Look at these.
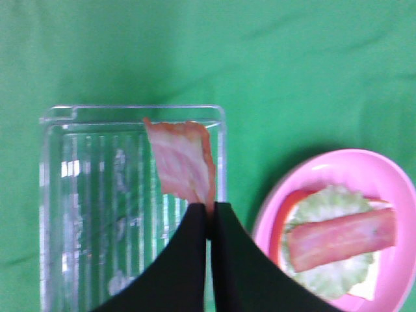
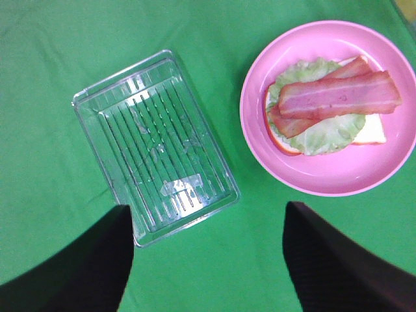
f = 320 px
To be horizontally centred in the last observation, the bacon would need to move left.
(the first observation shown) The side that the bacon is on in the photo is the right.
